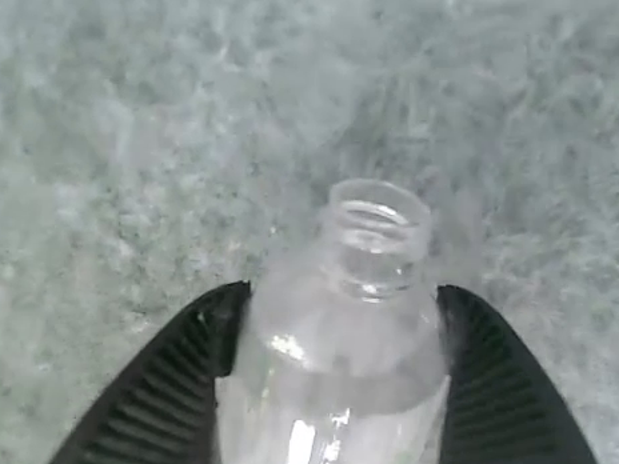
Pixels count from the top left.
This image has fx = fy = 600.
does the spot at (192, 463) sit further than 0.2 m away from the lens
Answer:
No.
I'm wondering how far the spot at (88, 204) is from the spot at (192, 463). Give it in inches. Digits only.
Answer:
3.1
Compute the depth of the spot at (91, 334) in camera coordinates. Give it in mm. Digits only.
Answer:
164
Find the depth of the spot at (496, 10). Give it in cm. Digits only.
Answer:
11.7
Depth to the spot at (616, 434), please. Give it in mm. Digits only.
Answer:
162
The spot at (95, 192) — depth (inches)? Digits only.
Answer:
5.7
